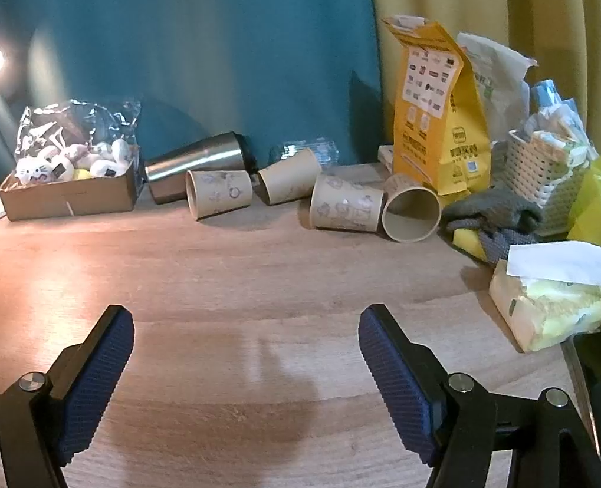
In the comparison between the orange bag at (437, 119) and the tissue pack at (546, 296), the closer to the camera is the tissue pack.
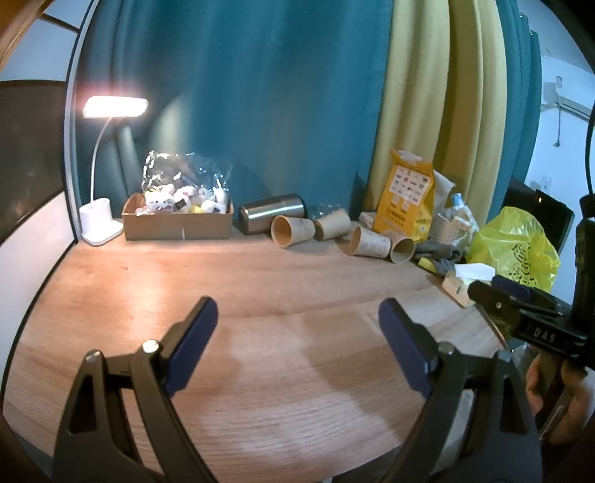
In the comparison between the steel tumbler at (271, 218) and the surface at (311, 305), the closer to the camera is the surface at (311, 305).
